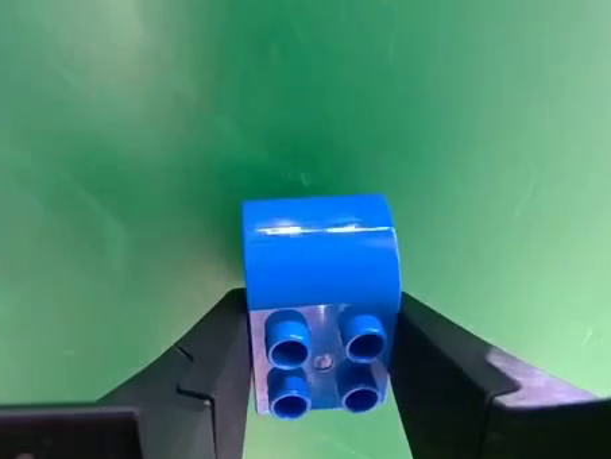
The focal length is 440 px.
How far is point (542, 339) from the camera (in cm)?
15.4
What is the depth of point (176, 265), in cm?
12.0
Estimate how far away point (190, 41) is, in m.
0.097
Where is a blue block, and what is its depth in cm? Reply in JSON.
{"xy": [318, 240], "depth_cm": 8.8}
